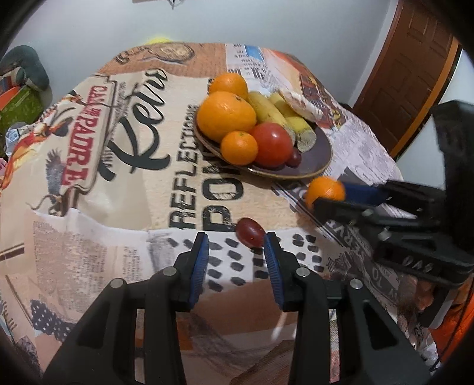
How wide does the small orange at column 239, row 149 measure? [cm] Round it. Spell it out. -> Three centimetres
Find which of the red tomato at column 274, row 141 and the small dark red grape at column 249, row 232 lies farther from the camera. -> The red tomato
